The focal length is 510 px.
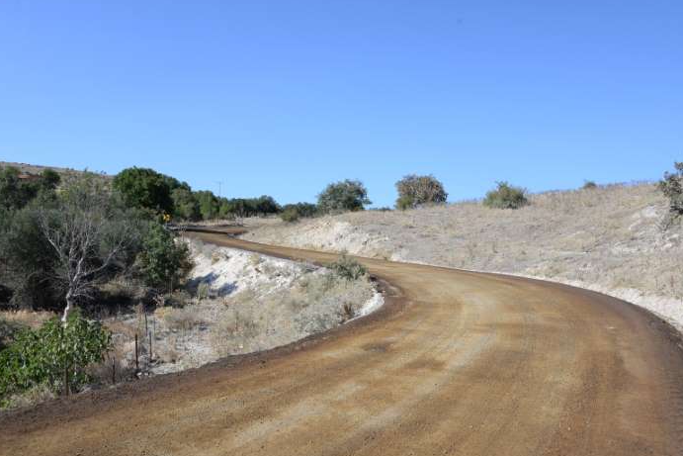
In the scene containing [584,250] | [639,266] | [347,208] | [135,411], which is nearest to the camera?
[135,411]

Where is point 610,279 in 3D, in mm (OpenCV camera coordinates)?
(9571, 1831, 17949)

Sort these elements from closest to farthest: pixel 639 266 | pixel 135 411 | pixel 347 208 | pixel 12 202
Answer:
1. pixel 135 411
2. pixel 639 266
3. pixel 12 202
4. pixel 347 208

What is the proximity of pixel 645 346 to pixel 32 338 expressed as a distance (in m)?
11.8

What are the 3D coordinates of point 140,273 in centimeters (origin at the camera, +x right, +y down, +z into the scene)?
(-1133, 257, 2868)

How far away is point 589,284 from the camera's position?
18.6 m

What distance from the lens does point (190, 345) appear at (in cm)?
1714

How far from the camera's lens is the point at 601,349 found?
360 inches

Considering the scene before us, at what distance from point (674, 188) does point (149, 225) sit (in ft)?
94.1

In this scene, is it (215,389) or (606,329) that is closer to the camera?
(215,389)

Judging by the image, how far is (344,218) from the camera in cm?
4712

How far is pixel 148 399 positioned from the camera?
652 cm

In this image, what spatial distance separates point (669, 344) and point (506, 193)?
3986 centimetres

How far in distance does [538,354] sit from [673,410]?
2.58 m

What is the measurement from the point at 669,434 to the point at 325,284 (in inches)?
657

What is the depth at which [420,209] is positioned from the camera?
52116 mm

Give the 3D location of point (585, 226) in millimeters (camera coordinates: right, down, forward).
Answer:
(15340, -121, 31676)

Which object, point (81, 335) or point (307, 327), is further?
point (307, 327)

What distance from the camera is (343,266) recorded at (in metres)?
21.9

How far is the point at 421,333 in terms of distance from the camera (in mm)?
10224

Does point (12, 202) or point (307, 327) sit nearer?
point (307, 327)

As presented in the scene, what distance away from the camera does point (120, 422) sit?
577 centimetres

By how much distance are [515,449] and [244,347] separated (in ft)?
27.6
